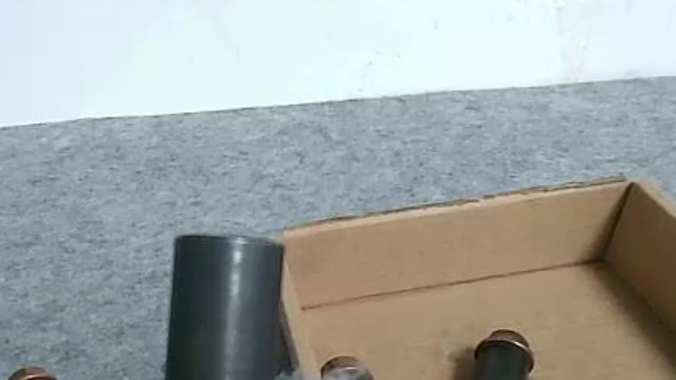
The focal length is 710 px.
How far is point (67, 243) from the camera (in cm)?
34.6
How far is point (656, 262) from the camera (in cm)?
27.7
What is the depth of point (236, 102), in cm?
44.4
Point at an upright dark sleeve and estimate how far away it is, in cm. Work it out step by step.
Position in the image: (224, 339)
Edge pixels: (168, 343), (277, 350)
Apparent span = sqrt((277 - 168)**2 + (350 - 343)**2) = 109 px
True span ~ 1.9 cm
Distance = focal length * true span / apparent span = 710 * 1.9 / 109 = 12.4 cm
